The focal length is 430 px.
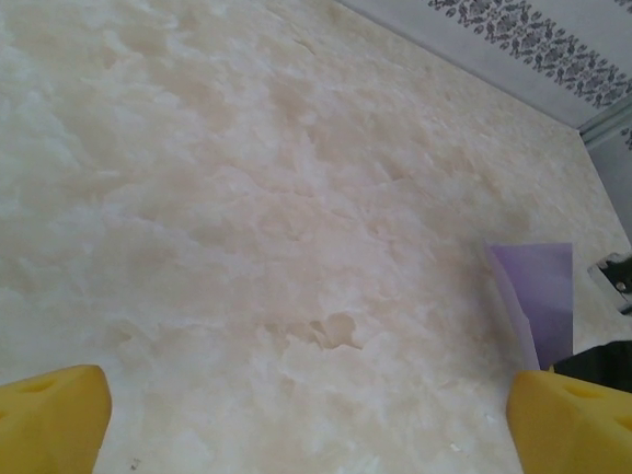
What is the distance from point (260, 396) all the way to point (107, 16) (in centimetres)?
31.1

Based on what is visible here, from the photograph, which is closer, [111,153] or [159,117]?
[111,153]

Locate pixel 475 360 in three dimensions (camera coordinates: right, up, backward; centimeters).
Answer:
(14.1, -10.9, -38.3)

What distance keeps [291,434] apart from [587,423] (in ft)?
0.734

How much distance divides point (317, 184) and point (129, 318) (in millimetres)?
192

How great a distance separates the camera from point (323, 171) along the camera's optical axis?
387mm

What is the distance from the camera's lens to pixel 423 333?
0.364 meters

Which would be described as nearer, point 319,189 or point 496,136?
point 319,189

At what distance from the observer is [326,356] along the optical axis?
11.99 inches

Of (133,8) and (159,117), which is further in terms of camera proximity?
(133,8)

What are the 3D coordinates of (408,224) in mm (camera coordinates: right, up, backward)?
(88, 12, -416)

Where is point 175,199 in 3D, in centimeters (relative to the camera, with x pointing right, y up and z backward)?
(-9.7, 2.6, -29.5)

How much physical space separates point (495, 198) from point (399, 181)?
0.162 meters

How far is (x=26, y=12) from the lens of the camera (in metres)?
0.296

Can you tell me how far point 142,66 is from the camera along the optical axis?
0.331 m

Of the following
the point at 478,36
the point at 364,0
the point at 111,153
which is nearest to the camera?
the point at 111,153

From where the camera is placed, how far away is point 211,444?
239 millimetres

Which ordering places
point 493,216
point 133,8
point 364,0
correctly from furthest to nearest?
1. point 364,0
2. point 493,216
3. point 133,8

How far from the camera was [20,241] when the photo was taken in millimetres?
232

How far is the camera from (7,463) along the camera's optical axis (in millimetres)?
64

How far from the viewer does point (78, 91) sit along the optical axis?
29.1 cm

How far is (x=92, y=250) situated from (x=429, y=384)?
265 mm

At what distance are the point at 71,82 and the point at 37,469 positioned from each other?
0.958 feet
